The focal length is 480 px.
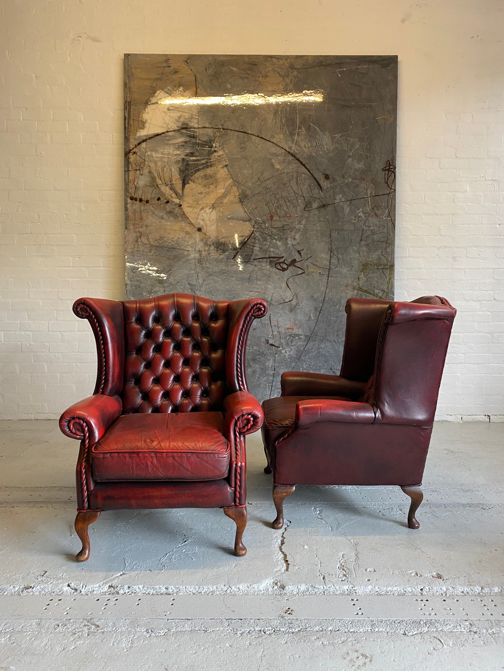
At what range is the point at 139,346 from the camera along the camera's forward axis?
2533 mm

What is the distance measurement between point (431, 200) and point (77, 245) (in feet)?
9.16

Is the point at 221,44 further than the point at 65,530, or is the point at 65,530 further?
the point at 221,44

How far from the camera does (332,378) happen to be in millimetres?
2729

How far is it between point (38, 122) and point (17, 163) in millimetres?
360

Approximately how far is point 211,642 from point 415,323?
4.60 ft

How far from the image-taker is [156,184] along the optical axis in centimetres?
366

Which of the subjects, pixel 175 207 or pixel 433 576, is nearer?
pixel 433 576

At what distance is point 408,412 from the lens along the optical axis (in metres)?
2.09

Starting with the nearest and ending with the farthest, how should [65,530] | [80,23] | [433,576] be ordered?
[433,576], [65,530], [80,23]

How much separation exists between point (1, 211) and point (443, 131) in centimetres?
349

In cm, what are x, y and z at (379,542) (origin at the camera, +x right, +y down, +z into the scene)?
(55, 89, 204)

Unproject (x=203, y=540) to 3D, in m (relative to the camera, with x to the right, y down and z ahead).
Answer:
(-0.21, 0.88, 2.05)

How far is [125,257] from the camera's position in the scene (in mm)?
3682

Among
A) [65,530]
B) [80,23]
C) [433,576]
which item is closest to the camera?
[433,576]

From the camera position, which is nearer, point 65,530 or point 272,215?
point 65,530

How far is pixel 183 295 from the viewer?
2.58 meters

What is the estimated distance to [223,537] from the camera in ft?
6.81

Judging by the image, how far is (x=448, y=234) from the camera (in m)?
3.74

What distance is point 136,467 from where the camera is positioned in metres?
1.84

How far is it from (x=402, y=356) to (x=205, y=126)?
253 cm

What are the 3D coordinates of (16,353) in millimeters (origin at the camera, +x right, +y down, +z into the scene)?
(-1868, 142, 3783)

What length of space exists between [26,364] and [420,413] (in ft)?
10.0
